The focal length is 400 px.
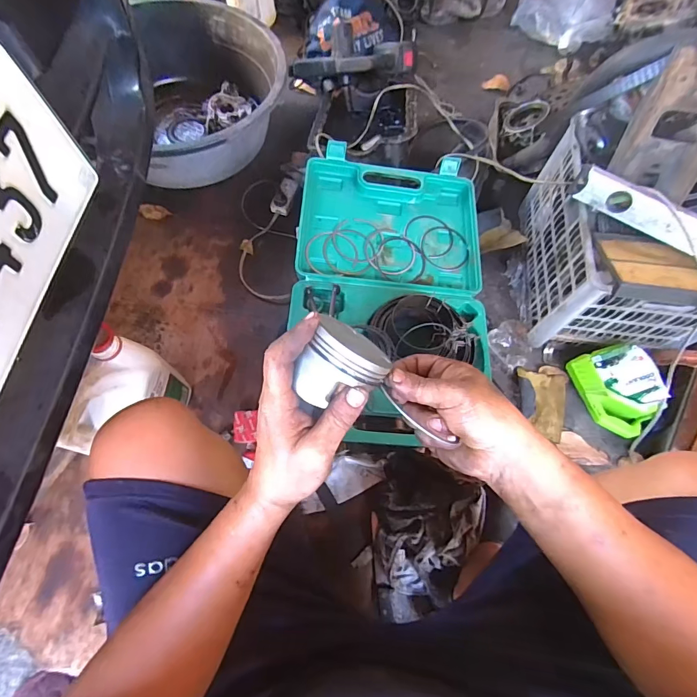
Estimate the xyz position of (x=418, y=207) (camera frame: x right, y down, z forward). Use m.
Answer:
(0.113, -0.228, 0.650)

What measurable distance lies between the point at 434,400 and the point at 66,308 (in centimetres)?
40.0

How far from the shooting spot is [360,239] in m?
0.61

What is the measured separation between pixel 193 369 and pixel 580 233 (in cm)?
80.5

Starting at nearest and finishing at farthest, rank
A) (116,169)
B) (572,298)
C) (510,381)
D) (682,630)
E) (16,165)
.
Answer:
(682,630), (16,165), (116,169), (572,298), (510,381)

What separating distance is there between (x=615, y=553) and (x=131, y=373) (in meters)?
0.64

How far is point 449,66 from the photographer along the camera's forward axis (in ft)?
4.17

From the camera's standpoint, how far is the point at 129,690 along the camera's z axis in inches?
11.08

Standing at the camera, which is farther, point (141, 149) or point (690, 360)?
point (690, 360)

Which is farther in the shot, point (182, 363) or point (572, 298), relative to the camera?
point (182, 363)

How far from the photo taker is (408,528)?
0.71m

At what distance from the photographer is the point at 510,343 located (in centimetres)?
91.0

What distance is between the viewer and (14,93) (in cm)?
31.6

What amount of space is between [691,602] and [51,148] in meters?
0.60

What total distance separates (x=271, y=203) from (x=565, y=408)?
82.1cm

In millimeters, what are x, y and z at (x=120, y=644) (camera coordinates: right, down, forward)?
(-172, 223, 303)

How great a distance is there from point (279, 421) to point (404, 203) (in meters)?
0.48

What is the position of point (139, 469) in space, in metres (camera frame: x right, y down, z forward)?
(-0.189, 0.110, 0.366)

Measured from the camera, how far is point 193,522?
0.37 metres

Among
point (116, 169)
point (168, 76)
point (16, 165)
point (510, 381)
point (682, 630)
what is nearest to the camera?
point (682, 630)

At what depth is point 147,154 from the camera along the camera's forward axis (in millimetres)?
556

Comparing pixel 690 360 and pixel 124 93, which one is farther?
pixel 690 360

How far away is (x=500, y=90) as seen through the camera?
118.0 centimetres
